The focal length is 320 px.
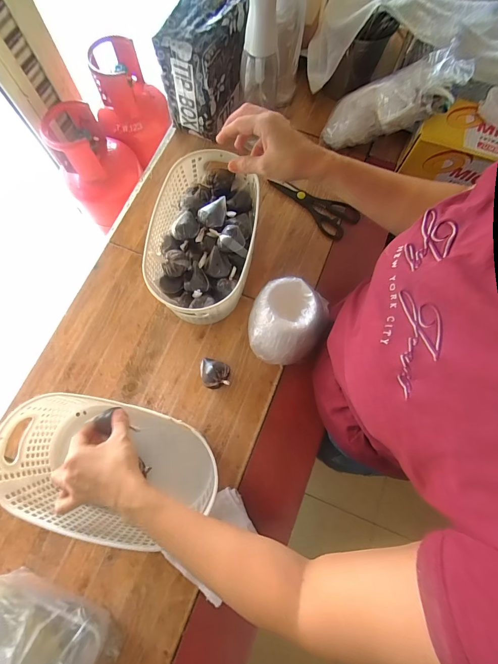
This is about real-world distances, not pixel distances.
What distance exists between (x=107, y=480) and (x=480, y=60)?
0.836 meters

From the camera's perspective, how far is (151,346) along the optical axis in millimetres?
557

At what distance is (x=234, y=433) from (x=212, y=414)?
0.048 m

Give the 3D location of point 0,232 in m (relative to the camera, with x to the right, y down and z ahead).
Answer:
(-1.206, -0.482, 1.542)

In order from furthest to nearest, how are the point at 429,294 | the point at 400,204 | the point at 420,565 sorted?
the point at 400,204
the point at 429,294
the point at 420,565

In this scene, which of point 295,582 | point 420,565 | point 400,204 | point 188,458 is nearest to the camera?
point 420,565

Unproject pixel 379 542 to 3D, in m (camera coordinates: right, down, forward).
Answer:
(0.573, 0.926, 1.393)

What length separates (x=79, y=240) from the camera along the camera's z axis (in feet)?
5.697

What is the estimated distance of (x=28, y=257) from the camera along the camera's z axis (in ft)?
5.728

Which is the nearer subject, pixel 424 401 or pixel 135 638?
pixel 424 401

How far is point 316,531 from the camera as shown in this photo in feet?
4.751

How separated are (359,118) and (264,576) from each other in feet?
2.457

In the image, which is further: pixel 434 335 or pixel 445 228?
pixel 445 228

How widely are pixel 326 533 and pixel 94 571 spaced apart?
4.127 feet

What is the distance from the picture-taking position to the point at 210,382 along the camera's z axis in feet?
1.678

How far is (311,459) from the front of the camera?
1.684ft

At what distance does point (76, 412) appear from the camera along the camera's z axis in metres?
0.519

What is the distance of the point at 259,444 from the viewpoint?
51.7cm

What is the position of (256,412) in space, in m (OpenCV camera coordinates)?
(0.013, 0.135, 0.530)

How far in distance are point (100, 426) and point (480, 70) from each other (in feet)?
2.689

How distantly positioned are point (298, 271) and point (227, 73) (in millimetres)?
396

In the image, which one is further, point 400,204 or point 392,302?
point 400,204

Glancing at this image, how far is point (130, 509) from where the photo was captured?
335 mm
